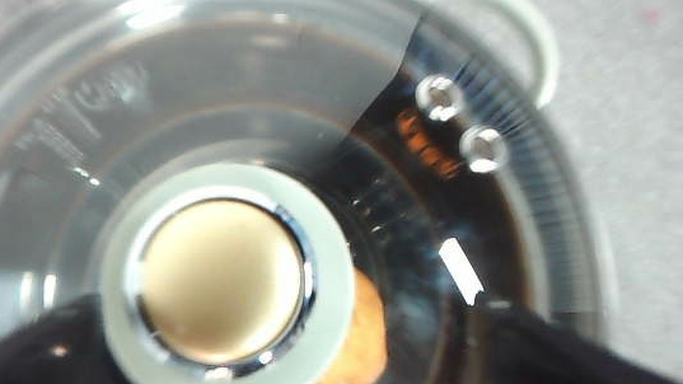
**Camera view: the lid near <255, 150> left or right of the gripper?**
Easy: left.

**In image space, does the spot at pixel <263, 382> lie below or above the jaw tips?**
In the picture, the spot at pixel <263, 382> is below the jaw tips.

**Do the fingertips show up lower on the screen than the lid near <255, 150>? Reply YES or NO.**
YES.

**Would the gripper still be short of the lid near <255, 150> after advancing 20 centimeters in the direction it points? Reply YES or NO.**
NO

